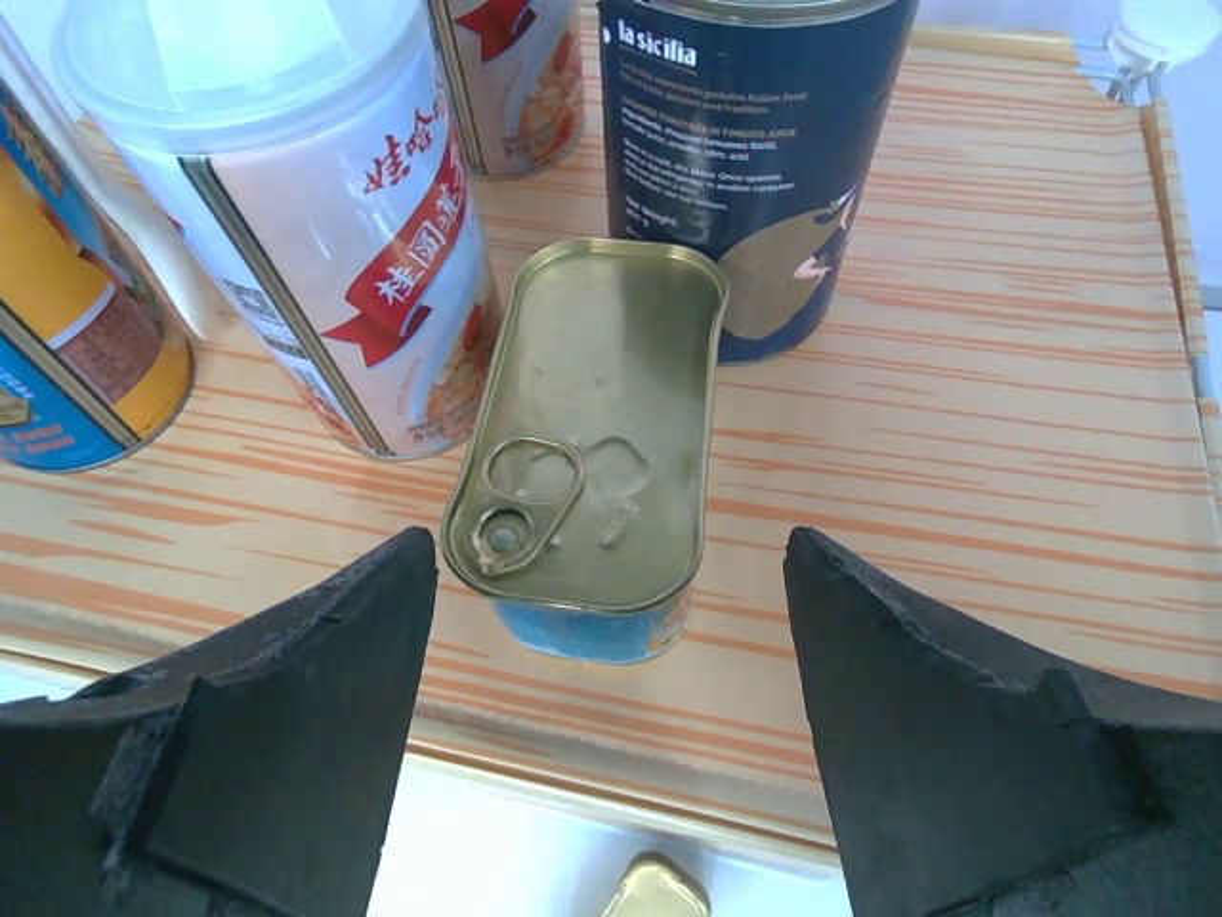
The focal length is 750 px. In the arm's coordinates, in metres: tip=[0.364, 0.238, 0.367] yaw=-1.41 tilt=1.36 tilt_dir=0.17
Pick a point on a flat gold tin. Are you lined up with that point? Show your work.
Flat gold tin: at (592, 436)
Spot straight below the gripper: (608, 547)
Offset right in the picture ≈ -0.005 m
Offset up in the picture ≈ 0.028 m
Picture right, in the arm's axes = (cos(yaw), sin(yaw)) = (cos(-1.41), sin(-1.41)) = (0.160, -0.987)
Picture up, in the arm's axes = (-sin(yaw), cos(yaw)) = (0.987, 0.160)
Move = offset right × picture right + offset up × picture up = -0.005 × (0.160, -0.987) + 0.028 × (0.987, 0.160) = (0.027, 0.009) m
Target = tip + move = (0.364, 0.238) + (0.027, 0.009) = (0.391, 0.247) m
Distance to move = √(0.027² + 0.009²) = 0.028 m
Lined up (within 0.02 m)? 0.028 ≥ 0.02, so no
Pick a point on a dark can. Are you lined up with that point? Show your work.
Dark can: at (755, 153)
Spot straight below the gripper: (608, 547)
Offset right in the picture ≈ 0.034 m
Offset up in the picture ≈ 0.085 m
Picture right, in the arm's axes = (cos(yaw), sin(yaw)) = (cos(-1.41), sin(-1.41)) = (0.160, -0.987)
Picture up, in the arm's axes = (-sin(yaw), cos(yaw)) = (0.987, 0.160)
Move = offset right × picture right + offset up × picture up = 0.034 × (0.160, -0.987) + 0.085 × (0.987, 0.160) = (0.089, -0.020) m
Target = tip + move = (0.364, 0.238) + (0.089, -0.020) = (0.453, 0.218) m
Distance to move = √(0.089² + (-0.020)²) = 0.091 m
Lined up (within 0.02 m)? 0.091 ≥ 0.02, so no
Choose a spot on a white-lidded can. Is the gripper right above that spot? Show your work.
White-lidded can: at (306, 211)
Spot straight below the gripper: (608, 547)
Offset right in the picture ≈ -0.054 m
Offset up in the picture ≈ 0.052 m
Picture right, in the arm's axes = (cos(yaw), sin(yaw)) = (cos(-1.41), sin(-1.41)) = (0.160, -0.987)
Picture up, in the arm's axes = (-sin(yaw), cos(yaw)) = (0.987, 0.160)
Move = offset right × picture right + offset up × picture up = -0.054 × (0.160, -0.987) + 0.052 × (0.987, 0.160) = (0.043, 0.062) m
Target = tip + move = (0.364, 0.238) + (0.043, 0.062) = (0.407, 0.300) m
Distance to move = √(0.043² + 0.062²) = 0.075 m
Lined up (within 0.02 m)? 0.075 ≥ 0.02, so no
